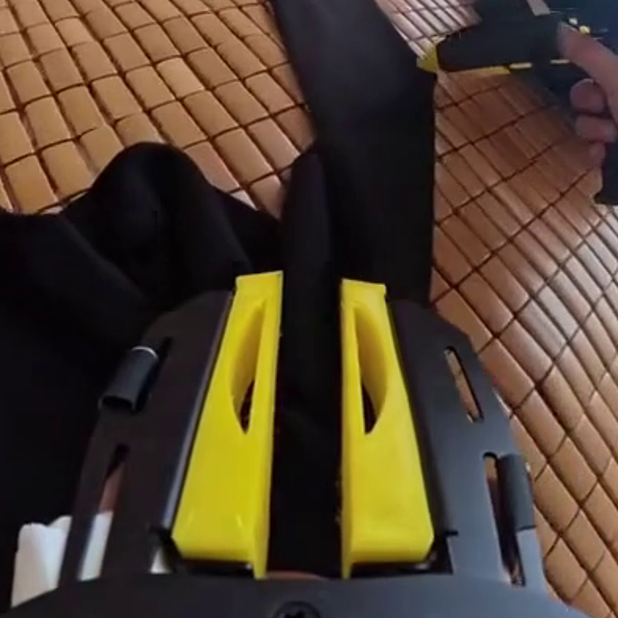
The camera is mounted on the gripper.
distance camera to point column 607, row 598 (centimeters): 23.2
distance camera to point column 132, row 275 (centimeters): 21.8
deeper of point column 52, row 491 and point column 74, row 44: point column 74, row 44
